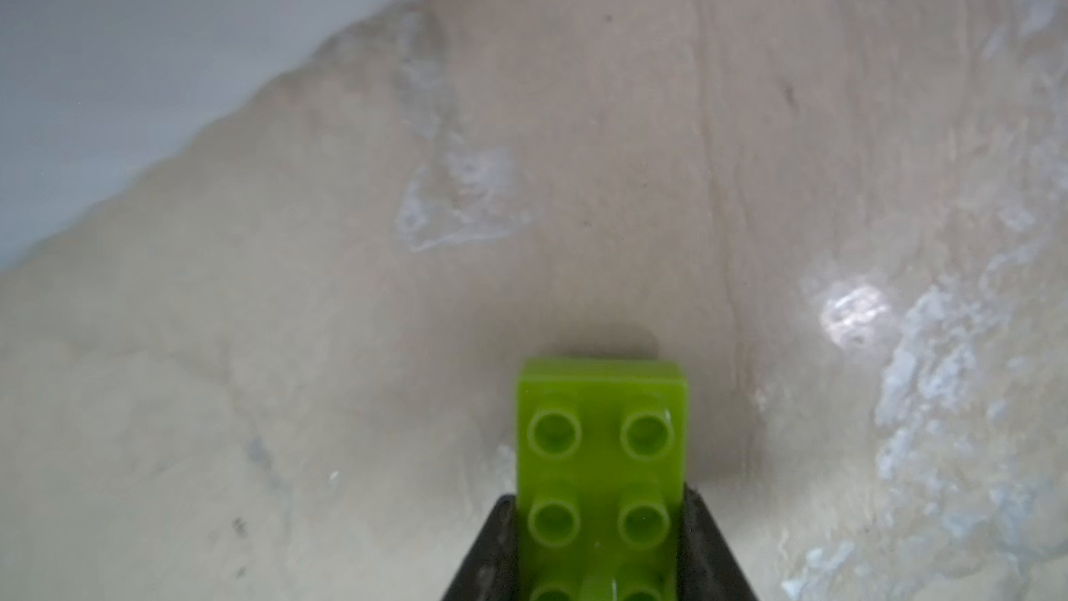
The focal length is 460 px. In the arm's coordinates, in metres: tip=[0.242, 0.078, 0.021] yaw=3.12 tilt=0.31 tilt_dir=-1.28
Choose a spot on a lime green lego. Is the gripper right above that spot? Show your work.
Lime green lego: pixel (602, 414)
Where the gripper would land: (600, 529)
Gap right in the image ≈ 0.000 m
Gap up in the image ≈ 0.027 m
Image right, in the arm's axes = (cos(yaw), sin(yaw)) = (cos(3.12), sin(3.12)) = (-1.000, 0.022)
Image up, in the arm's axes = (-sin(yaw), cos(yaw)) = (-0.022, -1.000)
Move = gap right · image right + gap up · image up = 0.000 · (-1.000, 0.022) + 0.027 · (-0.022, -1.000) = (-0.001, -0.027) m
Goal = tip + move = (0.242, 0.078) + (-0.001, -0.027) = (0.241, 0.051) m
Length of the move = √((-0.001)² + (-0.027)²) = 0.027 m
Lined up (within 0.02 m)? 0.027 ≥ 0.02, so no
